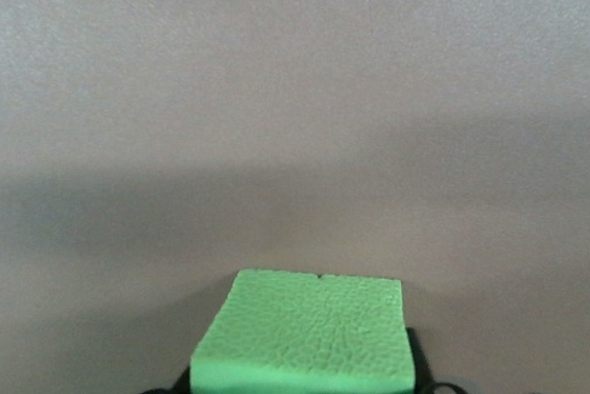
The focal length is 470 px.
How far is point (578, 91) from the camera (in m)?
0.157
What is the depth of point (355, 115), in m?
0.161
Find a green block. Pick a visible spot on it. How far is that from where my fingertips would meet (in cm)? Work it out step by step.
Where the fingertips would meet: pixel (313, 347), depth ≈ 16.4 cm
Green block: pixel (302, 365), depth ≈ 11.8 cm
Forward = object depth - fingertip depth = 11.8 - 16.4 = -4.6 cm
Right of the fingertips ≈ 0.0 cm
Down from the fingertips ≈ -1.2 cm
Distance = √(forward² + right² + down²) = √((-4.6)² + 0.0² + (-1.2)²) = 4.8 cm
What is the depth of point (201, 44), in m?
0.159
